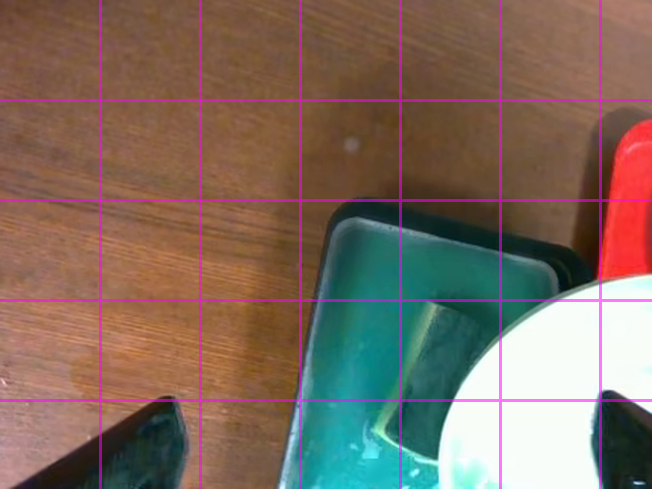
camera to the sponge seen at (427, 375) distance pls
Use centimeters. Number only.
32.3

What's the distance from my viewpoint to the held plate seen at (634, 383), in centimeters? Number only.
22.1

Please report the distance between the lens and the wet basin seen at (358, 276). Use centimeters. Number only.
33.2

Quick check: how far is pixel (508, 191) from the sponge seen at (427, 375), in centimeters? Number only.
15.4

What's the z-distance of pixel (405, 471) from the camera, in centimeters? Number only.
31.8

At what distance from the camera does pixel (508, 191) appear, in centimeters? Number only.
36.7

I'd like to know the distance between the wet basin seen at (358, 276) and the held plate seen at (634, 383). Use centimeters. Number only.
17.4

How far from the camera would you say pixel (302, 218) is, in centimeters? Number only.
34.1

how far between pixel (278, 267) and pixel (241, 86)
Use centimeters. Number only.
12.7

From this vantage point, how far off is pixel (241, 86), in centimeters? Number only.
34.9

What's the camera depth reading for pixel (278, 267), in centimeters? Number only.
33.4

